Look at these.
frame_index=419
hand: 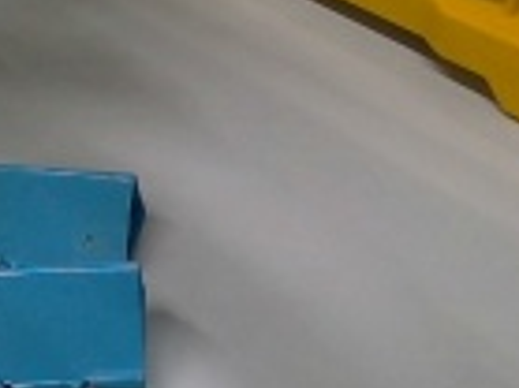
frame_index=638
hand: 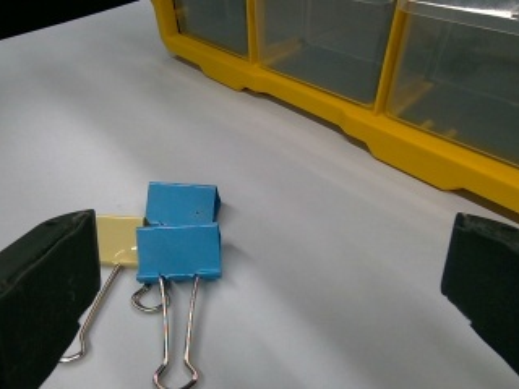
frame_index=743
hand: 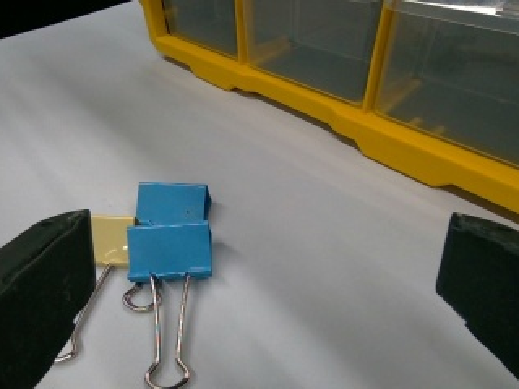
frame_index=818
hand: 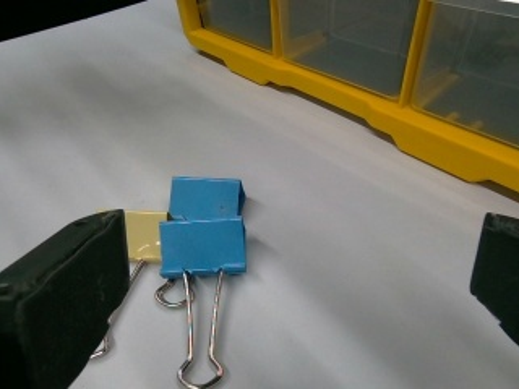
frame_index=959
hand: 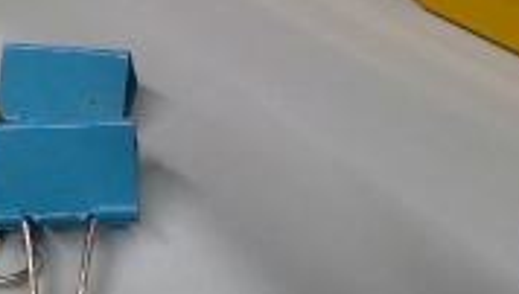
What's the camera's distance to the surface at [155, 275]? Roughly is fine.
Its depth is about 6 inches.
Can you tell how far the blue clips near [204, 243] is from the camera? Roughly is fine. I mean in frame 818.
7 inches, roughly.
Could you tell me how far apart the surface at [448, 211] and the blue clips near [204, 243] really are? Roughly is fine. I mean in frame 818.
Straight line: 5 inches.
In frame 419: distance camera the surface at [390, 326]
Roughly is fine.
Roughly 7 inches from the viewpoint.
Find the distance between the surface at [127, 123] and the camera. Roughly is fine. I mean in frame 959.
Around 6 inches.
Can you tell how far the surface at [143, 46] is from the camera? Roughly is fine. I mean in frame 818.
Its depth is about 17 inches.
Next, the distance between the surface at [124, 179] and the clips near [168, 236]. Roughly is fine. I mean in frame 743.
About 4 inches, straight-line.
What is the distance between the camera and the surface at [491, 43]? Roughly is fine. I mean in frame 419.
Close to 9 inches.
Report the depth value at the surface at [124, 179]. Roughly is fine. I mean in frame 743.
It's 9 inches away.
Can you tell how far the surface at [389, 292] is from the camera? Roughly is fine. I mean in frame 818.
Close to 6 inches.
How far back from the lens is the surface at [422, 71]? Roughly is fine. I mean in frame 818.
It's roughly 8 inches from the lens.
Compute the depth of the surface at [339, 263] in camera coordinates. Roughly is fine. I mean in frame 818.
About 7 inches from the camera.
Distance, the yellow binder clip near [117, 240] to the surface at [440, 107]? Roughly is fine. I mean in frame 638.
My estimate is 8 inches.
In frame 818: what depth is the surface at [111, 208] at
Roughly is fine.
9 inches or so.
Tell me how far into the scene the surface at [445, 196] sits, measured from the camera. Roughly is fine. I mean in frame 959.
The camera is 7 inches from the surface at [445, 196].
